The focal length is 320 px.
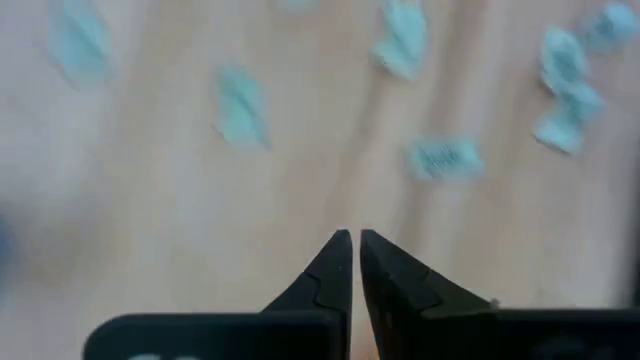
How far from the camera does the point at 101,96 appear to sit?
236mm

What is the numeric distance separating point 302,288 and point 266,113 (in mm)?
192

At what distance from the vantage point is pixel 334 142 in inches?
9.46

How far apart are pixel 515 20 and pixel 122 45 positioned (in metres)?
0.30

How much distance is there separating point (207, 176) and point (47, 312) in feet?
0.47

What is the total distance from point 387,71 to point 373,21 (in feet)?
0.14

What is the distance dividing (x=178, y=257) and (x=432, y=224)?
0.608ft

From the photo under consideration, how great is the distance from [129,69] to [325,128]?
0.15 m

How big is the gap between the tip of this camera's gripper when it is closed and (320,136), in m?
0.14

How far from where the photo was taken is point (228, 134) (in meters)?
0.24

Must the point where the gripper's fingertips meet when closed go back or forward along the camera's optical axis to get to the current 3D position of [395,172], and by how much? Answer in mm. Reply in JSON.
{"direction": "forward", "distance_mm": 131}

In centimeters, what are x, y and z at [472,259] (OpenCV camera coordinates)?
(11.1, 5.6, 23.8)

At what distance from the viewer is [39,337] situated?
22.2 cm

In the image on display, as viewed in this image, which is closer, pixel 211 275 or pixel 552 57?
pixel 211 275

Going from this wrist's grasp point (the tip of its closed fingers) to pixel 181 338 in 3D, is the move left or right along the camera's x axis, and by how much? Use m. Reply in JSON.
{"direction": "left", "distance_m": 0.026}

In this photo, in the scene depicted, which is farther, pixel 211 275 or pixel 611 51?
pixel 611 51

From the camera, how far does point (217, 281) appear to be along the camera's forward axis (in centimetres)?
23.0

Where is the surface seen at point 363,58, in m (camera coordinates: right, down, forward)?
(0.031, -0.095, 0.246)

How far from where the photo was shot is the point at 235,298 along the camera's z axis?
229 mm

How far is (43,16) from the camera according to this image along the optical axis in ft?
0.78

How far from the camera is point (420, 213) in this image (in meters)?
0.24

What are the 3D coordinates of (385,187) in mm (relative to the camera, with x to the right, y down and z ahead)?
(46, 3, 239)

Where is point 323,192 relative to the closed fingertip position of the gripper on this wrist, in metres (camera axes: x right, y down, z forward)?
(-0.009, -0.012, 0.128)

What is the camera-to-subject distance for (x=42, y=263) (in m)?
0.23
